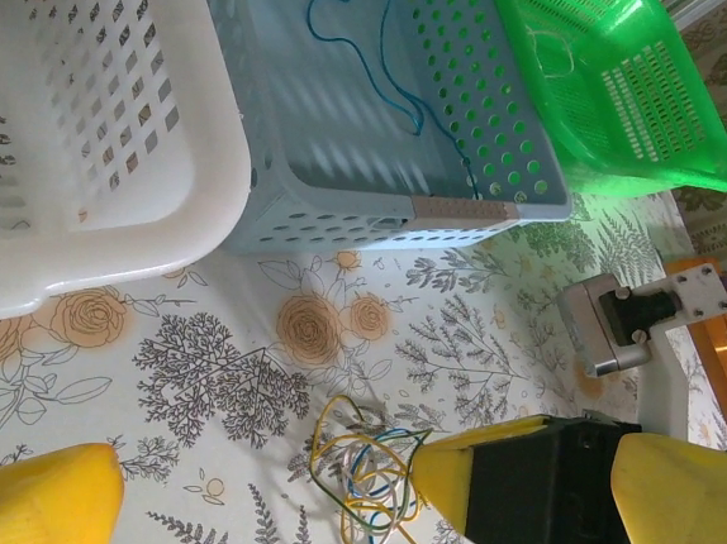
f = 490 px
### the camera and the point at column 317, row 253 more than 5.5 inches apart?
yes

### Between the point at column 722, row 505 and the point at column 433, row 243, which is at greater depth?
the point at column 433, row 243

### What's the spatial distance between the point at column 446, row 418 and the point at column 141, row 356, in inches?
~7.1 inches

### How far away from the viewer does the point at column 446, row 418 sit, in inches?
~11.8 inches

